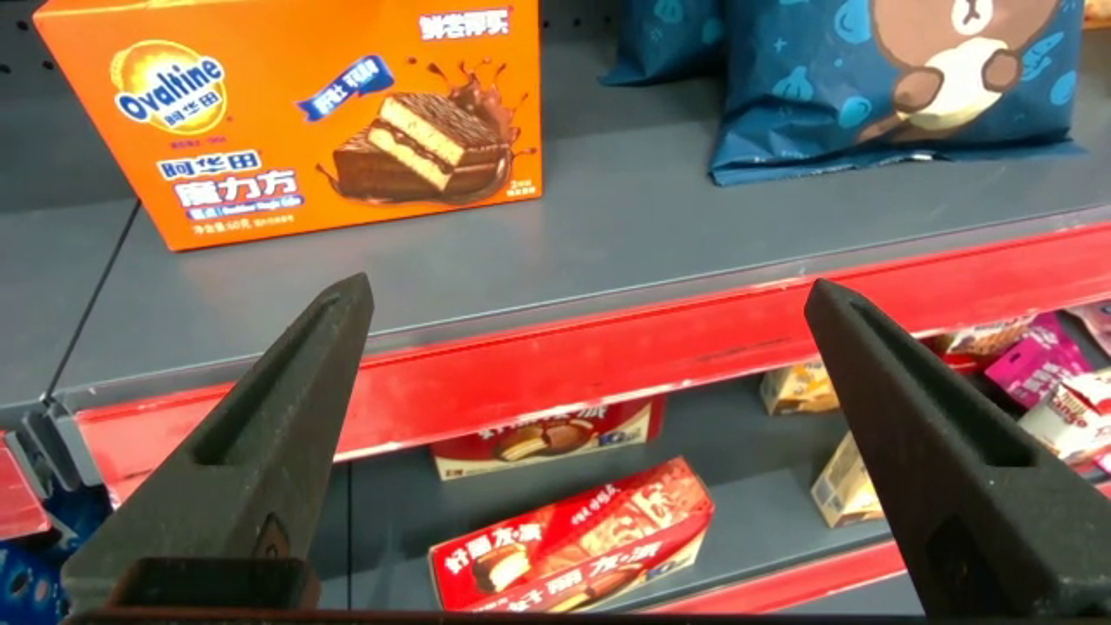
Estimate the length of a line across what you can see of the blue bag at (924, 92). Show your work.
True size: about 17.6 cm
Endpoints: (729, 92), (1073, 92)
Size in the image = 1073 - 729 = 344 px
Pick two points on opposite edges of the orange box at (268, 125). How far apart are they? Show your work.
True size: about 18.0 cm
Endpoints: (96, 125), (539, 125)
Size in the image = 539 - 96 = 443 px
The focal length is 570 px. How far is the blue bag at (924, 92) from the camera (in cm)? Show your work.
Distance from the camera = focal length * true size / size in the image = 570 * 17.6 / 344 = 29.2 cm
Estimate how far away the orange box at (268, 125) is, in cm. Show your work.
Distance from the camera = focal length * true size / size in the image = 570 * 18.0 / 443 = 23.2 cm
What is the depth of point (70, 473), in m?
0.213
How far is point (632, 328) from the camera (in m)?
0.240
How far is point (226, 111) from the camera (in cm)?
23.0
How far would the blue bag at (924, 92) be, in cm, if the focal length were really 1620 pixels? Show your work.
Distance from the camera = focal length * true size / size in the image = 1620 * 17.6 / 344 = 82.9 cm
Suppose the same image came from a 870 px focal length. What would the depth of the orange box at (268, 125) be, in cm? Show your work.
Distance from the camera = focal length * true size / size in the image = 870 * 18.0 / 443 = 35.3 cm
